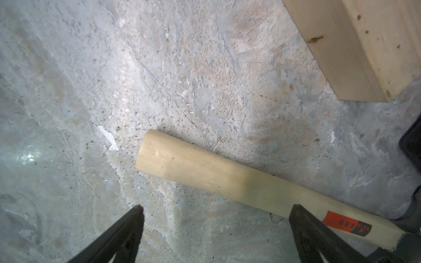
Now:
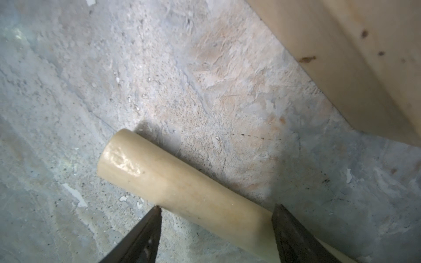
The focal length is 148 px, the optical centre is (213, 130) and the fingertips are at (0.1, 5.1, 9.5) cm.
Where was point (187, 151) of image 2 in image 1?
[216, 105]
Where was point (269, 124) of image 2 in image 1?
[281, 89]
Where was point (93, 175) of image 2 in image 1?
[129, 120]
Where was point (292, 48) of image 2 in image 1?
[304, 31]
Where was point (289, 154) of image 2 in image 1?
[293, 115]
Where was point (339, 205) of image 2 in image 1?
[324, 160]
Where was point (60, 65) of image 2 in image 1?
[117, 13]
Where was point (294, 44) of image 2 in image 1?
[307, 27]
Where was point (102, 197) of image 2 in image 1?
[134, 142]
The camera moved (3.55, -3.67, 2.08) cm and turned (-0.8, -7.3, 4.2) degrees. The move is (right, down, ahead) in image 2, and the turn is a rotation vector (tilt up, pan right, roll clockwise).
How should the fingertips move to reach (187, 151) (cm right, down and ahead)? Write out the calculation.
In image 1: (216, 105)
Lens distortion: small
Without the rotation = (216, 105) rotated by (0.8, 7.3, -4.2) degrees = (233, 102)
Parallax in y = 102 - 151 = -49 px
Pixels from centre = 102 - 130 = -28 px
Depth = (focal length × move down - pixels from centre × move ahead) / parallax = (148 × (-3.67) - (-28) × 2.08) / (-49) = (-543.16 - (-58.24)) / (-49) = -484.92 / (-49) = 9.9 cm
Right of the camera = (x - centre x) × depth / focal length = (187 - 213) × 9.9 / 148 = -1.7 cm
Down from the camera = (y - centre y) × depth / focal length = (151 - 130) × 9.9 / 148 = 1.4 cm
From the fingertips = (right, down, depth) - fingertips = (-1.7, 1.4, 9.9) - (0.1, 5.1, 9.5) = (-1.8, -3.7, 0.4) cm
Between the fingers? no
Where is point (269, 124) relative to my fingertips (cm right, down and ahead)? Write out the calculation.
In image 1: (281, 89)
Lens distortion: small
Without the rotation = (281, 89) rotated by (0.8, 7.3, -4.2) degrees = (302, 78)
Parallax in y = 78 - 124 = -46 px
Pixels from centre = 78 - 130 = -52 px
Depth = (focal length × move down - pixels from centre × move ahead) / parallax = (148 × (-3.67) - (-52) × 2.08) / (-46) = (-543.16 - (-108.16)) / (-46) = -435 / (-46) = 9.5 cm
Right of the camera = (x - centre x) × depth / focal length = (269 - 213) × 9.5 / 148 = 3.6 cm
Down from the camera = (y - centre y) × depth / focal length = (124 - 130) × 9.5 / 148 = -0.4 cm
From the fingertips = (right, down, depth) - fingertips = (3.6, -0.4, 9.5) - (0.1, 5.1, 9.5) = (3.5, -5.5, 0.0) cm
Between the fingers? no
